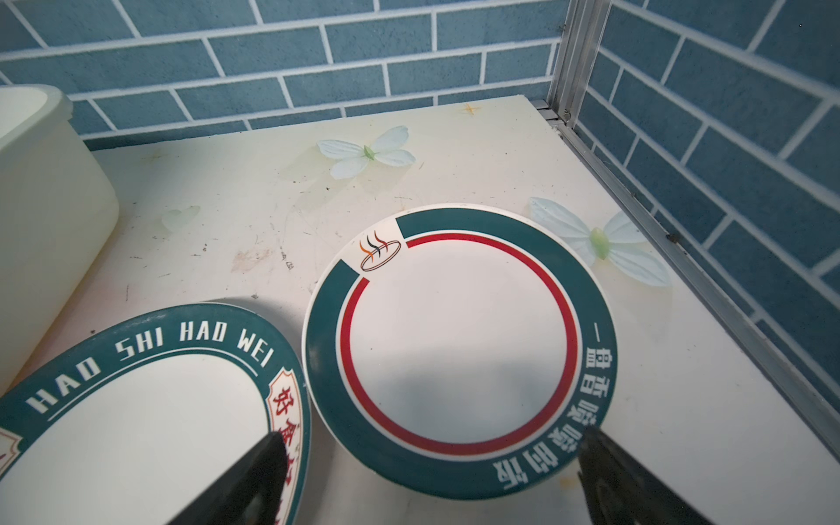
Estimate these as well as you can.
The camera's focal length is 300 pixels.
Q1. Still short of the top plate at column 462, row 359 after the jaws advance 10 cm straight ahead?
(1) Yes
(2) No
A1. (2) No

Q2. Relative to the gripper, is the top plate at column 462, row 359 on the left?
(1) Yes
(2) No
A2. (2) No

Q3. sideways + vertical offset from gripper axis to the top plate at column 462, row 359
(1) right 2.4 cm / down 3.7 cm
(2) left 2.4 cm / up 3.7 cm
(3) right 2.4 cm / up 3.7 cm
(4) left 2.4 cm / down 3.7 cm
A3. (1) right 2.4 cm / down 3.7 cm

